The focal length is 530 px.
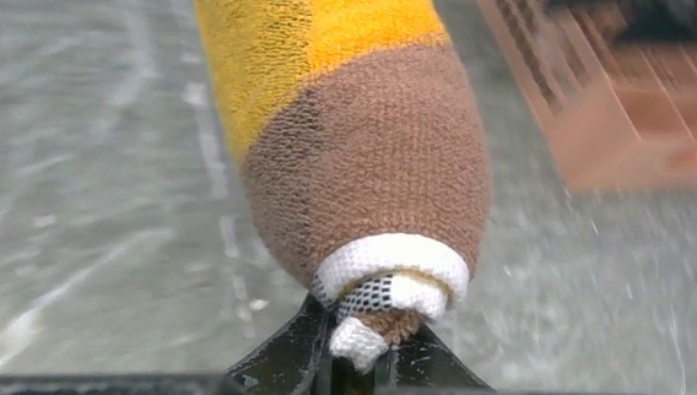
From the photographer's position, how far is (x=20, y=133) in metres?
0.335

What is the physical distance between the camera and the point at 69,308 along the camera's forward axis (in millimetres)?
290

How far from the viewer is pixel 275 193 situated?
123 millimetres

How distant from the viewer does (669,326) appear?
0.440 meters

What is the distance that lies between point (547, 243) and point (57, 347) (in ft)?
1.185

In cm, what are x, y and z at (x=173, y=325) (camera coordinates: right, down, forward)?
(-9.8, 7.2, 30.4)

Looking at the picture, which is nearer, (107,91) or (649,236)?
(107,91)

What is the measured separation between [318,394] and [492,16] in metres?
0.594

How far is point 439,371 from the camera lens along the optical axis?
0.260 feet

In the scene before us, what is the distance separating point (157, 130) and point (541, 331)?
0.312 m

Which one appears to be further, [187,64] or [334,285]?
[187,64]

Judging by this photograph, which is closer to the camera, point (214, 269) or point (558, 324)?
point (214, 269)

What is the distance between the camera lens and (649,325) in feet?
1.418

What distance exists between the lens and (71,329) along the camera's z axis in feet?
0.937

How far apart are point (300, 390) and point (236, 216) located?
292 mm

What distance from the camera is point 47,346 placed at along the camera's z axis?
0.277m

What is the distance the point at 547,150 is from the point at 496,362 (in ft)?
0.787

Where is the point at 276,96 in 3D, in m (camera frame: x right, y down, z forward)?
(-0.017, -0.024, 0.128)

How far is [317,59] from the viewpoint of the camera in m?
0.126

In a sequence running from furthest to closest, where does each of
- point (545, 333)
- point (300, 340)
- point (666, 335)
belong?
point (666, 335), point (545, 333), point (300, 340)

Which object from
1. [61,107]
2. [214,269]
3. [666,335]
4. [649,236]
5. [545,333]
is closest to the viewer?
[214,269]

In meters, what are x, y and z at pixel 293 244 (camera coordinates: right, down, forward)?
(-0.012, 0.010, 0.116)

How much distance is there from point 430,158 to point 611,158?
1.321 feet
